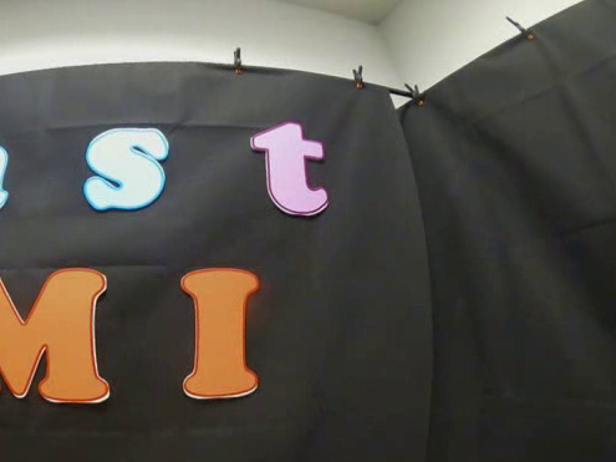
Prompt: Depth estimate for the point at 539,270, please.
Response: It's about 76.1 cm away.

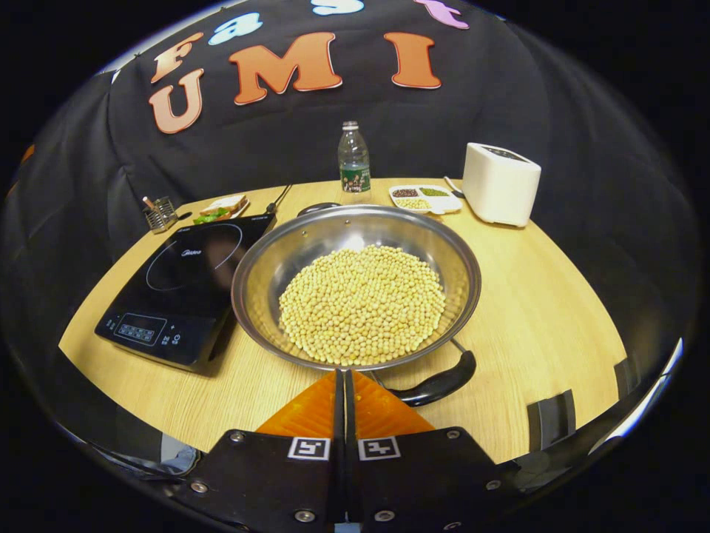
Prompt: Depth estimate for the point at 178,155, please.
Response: It's about 62.9 cm away.

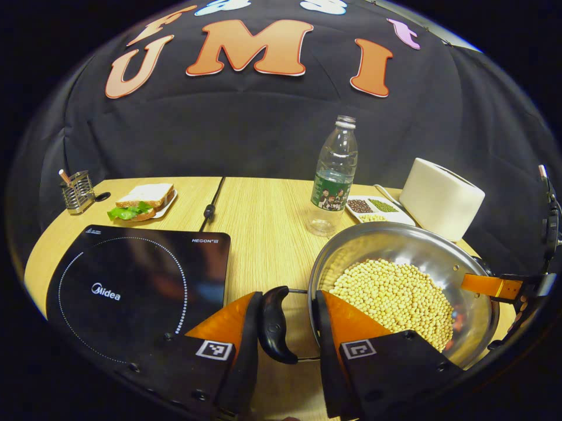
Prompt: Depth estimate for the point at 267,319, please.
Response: It's about 9.6 cm away.

